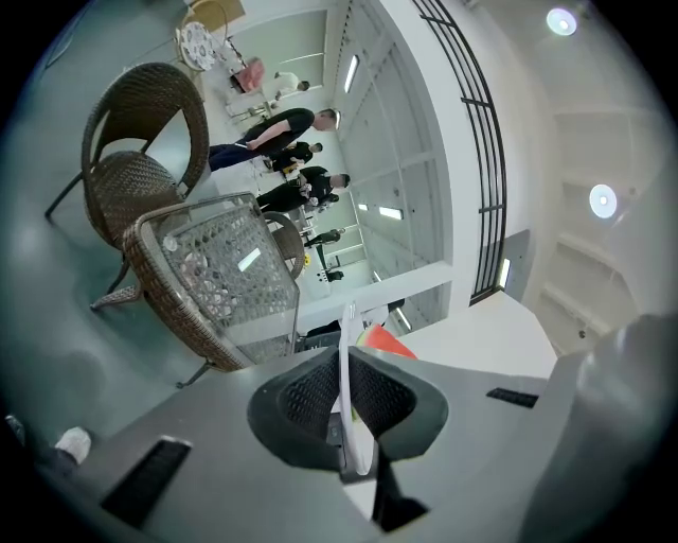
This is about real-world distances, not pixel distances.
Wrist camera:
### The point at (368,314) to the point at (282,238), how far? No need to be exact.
roughly 130cm

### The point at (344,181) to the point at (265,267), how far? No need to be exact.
roughly 199cm

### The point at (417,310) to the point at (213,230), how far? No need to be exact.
roughly 445cm

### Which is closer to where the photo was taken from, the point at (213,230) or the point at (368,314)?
the point at (213,230)

